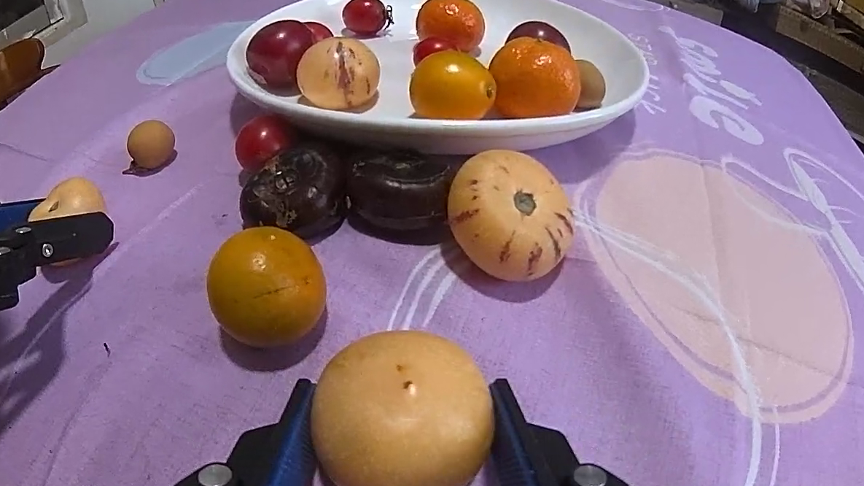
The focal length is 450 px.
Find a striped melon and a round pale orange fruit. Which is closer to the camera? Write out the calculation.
Striped melon: pixel (510, 214), depth ≈ 14.3 cm
Round pale orange fruit: pixel (402, 406), depth ≈ 9.6 cm
Depths: 9.6 < 14.3
Answer: round pale orange fruit
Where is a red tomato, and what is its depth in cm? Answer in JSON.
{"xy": [262, 141], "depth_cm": 18.7}
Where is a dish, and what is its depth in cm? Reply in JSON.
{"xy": [445, 138], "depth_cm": 17.1}
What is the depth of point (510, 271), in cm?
14.7
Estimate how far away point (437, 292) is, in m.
0.160
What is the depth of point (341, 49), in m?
0.206
